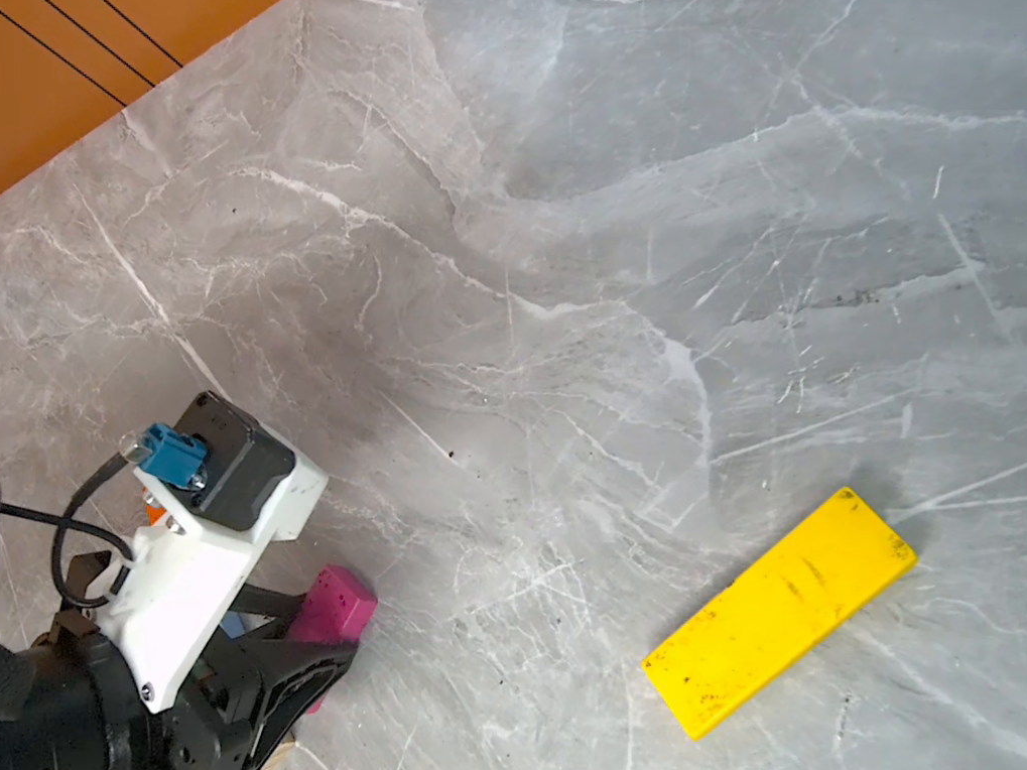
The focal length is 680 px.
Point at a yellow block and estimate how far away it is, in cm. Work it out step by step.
Position in the image: (845, 555)
Opposite edges: (665, 699), (884, 522)
Size in pixels = √((884 - 665)² + (699 - 522)²) = 282 px
True size ≈ 8.9 cm
Depth = focal length · true size / size in pixels = 680 · 8.9 / 282 = 21.5 cm
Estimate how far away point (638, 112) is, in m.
0.312
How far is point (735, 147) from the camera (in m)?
0.285
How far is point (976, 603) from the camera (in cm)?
21.0
